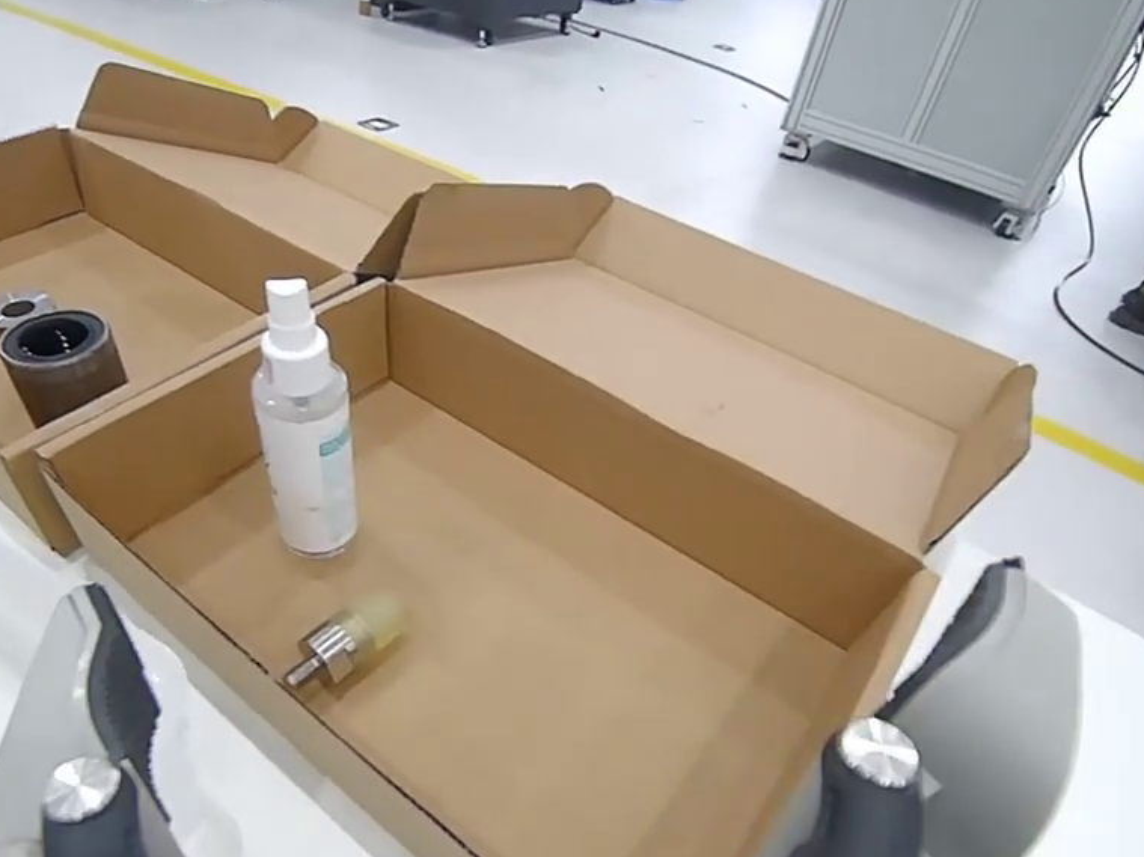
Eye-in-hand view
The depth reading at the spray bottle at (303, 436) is 30 cm.
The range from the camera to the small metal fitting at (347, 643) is 31 cm.
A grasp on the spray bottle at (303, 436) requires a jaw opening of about 4 cm.
